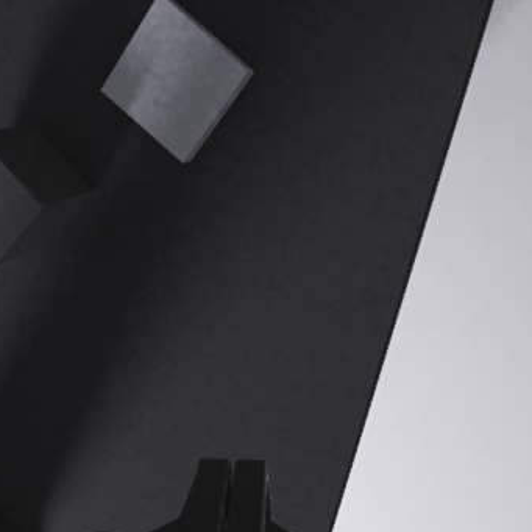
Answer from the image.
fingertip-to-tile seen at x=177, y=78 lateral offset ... left: 1.4 inches
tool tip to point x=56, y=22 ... 9.1 inches
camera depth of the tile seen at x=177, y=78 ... 10.3 inches
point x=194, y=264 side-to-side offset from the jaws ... left: 1.3 inches
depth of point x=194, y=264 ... 11.7 inches
